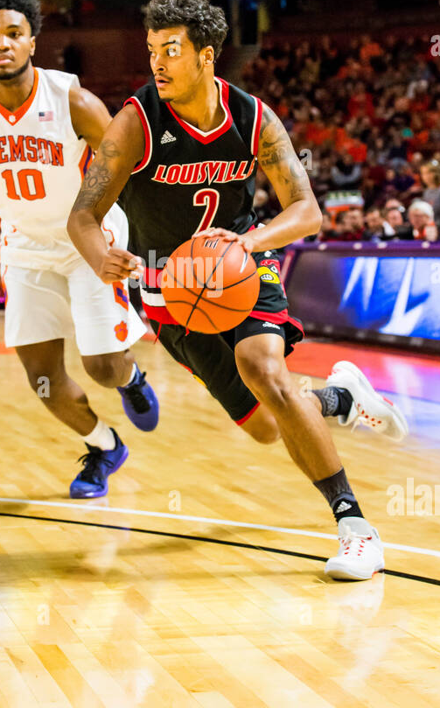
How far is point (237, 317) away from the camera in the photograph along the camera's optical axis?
3.89 meters

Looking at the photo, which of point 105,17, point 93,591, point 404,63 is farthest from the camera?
point 105,17

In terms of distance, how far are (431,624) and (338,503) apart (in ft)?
2.25

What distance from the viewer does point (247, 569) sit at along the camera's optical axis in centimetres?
405

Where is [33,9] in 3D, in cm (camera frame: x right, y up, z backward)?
(-79, 146, -515)

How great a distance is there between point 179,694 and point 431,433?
161 inches

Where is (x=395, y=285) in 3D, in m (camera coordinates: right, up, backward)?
(1.58, 0.61, -11.11)

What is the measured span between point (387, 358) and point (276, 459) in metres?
4.48

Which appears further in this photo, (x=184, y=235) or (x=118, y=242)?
(x=118, y=242)

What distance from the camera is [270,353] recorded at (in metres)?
3.92

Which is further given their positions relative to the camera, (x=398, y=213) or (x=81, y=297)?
(x=398, y=213)

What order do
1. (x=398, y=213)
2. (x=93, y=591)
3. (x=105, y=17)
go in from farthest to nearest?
(x=105, y=17), (x=398, y=213), (x=93, y=591)

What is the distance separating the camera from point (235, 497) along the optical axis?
17.1ft

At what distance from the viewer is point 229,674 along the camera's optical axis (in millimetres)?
3015

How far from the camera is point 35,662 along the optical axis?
3101 millimetres

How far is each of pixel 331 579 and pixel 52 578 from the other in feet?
2.91

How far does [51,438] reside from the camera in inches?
272

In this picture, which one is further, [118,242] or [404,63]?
[404,63]

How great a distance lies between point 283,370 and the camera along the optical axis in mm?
3910

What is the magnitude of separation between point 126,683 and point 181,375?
7293mm

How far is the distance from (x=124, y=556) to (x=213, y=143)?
1.44 m

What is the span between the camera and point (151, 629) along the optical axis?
339 centimetres

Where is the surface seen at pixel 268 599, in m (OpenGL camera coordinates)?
(0.14, -0.73, -3.69)
